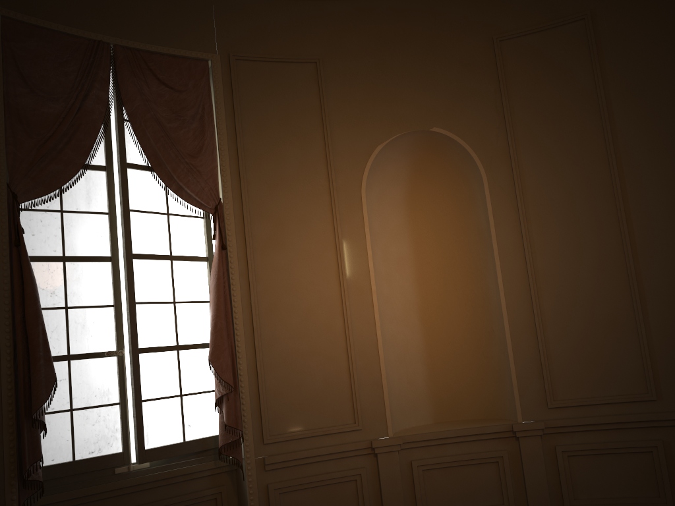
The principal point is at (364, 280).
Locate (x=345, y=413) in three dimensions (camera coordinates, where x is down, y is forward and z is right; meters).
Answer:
(0.95, 4.15, -0.13)

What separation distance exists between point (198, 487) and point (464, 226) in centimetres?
277

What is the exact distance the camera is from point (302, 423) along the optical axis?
4.06 meters

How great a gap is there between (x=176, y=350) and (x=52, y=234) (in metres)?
1.07

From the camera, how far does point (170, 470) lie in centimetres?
383

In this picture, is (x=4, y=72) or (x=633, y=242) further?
(x=633, y=242)

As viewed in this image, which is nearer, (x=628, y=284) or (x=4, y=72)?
(x=4, y=72)

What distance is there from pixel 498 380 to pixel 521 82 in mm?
2261

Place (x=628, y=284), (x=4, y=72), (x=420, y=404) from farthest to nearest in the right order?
(x=420, y=404) → (x=628, y=284) → (x=4, y=72)

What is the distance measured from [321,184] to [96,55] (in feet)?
5.59

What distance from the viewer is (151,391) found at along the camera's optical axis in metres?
3.78

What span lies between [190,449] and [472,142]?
299cm

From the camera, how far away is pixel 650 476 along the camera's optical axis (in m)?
3.92

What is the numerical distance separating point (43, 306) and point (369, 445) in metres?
2.30

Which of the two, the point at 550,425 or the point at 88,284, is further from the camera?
the point at 550,425

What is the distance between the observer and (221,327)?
12.7 ft

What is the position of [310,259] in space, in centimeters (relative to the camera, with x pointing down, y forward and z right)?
(-15, 425, -39)

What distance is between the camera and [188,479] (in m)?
3.89

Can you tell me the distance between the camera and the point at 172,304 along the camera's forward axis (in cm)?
399

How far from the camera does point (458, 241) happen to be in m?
4.74

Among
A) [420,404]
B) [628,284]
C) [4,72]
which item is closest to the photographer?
[4,72]

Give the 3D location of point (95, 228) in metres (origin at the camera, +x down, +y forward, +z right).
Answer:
(-0.34, 3.83, -1.76)

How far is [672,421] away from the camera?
3866 millimetres
